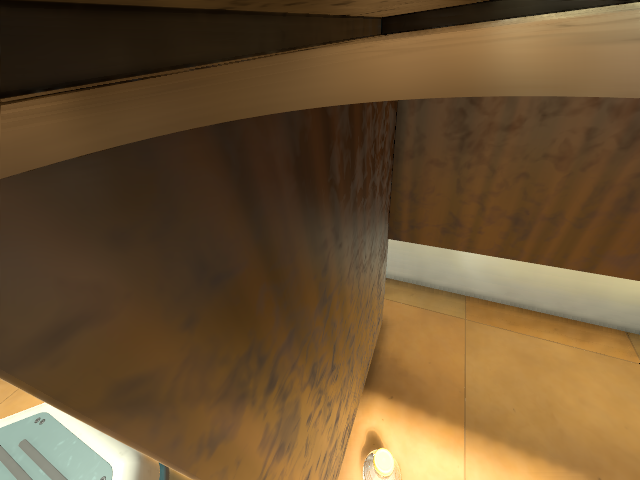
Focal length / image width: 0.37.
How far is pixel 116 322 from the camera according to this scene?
0.079 m

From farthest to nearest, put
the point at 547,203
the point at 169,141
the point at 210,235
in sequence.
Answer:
1. the point at 547,203
2. the point at 210,235
3. the point at 169,141

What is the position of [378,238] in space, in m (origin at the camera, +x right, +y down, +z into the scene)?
(0.111, -0.003, 0.488)

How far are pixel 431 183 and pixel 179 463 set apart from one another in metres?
0.501

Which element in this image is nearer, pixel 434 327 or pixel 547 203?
pixel 547 203

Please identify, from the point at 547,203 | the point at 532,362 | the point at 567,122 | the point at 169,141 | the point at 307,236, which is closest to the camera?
the point at 169,141

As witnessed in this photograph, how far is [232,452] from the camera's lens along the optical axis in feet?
0.498

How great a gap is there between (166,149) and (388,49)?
0.240ft

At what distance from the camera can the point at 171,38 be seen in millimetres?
116

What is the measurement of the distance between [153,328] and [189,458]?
0.248 ft

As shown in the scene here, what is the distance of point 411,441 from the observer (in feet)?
1.897

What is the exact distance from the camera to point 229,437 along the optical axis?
14.6 cm

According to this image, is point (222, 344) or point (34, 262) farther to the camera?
point (222, 344)

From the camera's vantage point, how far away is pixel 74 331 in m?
0.070

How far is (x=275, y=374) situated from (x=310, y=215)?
119mm

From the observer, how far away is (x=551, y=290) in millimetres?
736

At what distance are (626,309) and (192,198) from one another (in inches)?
41.89

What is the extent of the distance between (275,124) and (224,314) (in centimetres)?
10.0

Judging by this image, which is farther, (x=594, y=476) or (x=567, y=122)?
(x=594, y=476)

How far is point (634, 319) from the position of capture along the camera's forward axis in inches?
27.19

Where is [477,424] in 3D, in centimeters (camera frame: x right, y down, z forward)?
(36.2, 42.4, 59.0)

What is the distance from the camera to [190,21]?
0.403 feet

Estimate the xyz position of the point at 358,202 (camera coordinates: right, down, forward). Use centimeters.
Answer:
(4.7, -4.6, 31.3)
